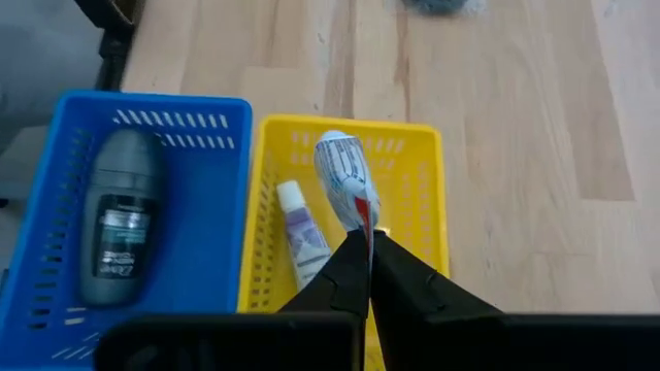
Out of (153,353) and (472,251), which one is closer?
(153,353)

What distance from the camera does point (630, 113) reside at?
0.294 m

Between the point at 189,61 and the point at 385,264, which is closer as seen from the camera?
the point at 385,264

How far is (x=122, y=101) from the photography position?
198 millimetres

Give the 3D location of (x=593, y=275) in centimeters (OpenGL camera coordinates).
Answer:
(19.7, -6.5, -24.9)

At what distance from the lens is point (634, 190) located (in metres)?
0.273

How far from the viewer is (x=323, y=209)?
24.4cm

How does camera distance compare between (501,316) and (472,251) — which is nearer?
(501,316)

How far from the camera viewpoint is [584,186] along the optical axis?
0.886 feet

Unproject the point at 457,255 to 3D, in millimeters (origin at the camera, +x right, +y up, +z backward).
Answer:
(92, -49, -245)

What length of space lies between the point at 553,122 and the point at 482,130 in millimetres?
67

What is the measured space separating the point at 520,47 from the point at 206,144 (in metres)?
0.288

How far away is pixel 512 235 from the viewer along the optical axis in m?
0.253

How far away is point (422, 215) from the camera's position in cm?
21.5

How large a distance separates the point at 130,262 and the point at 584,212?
329mm

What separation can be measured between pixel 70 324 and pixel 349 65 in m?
0.265

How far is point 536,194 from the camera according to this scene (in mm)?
264
